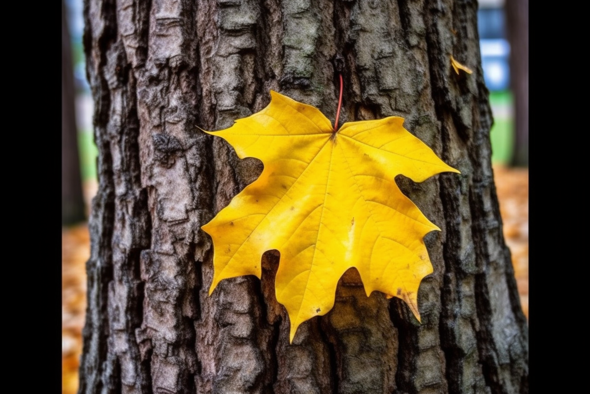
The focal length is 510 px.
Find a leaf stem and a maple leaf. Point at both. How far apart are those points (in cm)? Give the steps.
Leaf stem: at (339, 104), depth ≈ 34.5 cm
Maple leaf: at (325, 206), depth ≈ 32.8 cm
Offset across the image ≈ 6.9 cm
Depth offset = 34.5 - 32.8 = 1.7 cm
Distance = √(offset across the image² + depth offset²) = √(6.9² + 1.7²) = 7.1 cm
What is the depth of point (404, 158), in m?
0.328
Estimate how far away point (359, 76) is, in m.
0.364
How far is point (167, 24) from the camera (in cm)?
37.5
